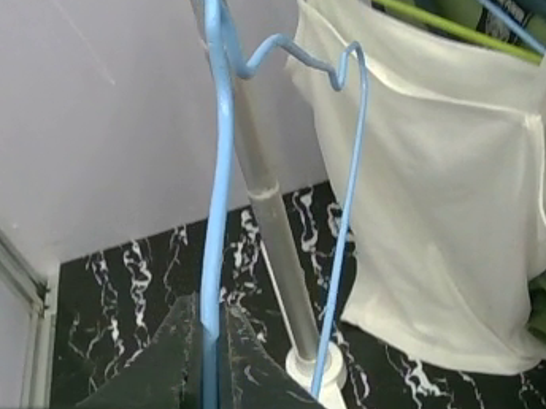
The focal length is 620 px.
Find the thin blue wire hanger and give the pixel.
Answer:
(219, 167)

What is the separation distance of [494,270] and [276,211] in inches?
6.61

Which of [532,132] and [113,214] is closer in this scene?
[532,132]

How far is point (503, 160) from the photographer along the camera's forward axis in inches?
15.00

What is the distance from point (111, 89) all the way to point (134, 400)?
2.052 feet

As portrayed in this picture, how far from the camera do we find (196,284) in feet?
2.452

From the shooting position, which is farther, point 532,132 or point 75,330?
point 75,330

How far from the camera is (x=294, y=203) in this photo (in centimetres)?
80.5

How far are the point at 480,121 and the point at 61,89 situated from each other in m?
0.453

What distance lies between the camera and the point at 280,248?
483 mm

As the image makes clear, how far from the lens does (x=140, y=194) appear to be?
77.8 centimetres

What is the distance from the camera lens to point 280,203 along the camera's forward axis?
17.96 inches

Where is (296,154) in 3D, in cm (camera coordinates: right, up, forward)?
(2.7, 6.2, 78.3)

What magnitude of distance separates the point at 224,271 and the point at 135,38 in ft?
0.950

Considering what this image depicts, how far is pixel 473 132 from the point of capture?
39.1cm

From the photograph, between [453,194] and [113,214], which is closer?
[453,194]

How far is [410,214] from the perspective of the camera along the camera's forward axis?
0.526m

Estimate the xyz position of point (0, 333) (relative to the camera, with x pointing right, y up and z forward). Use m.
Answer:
(-0.339, -0.161, 0.739)
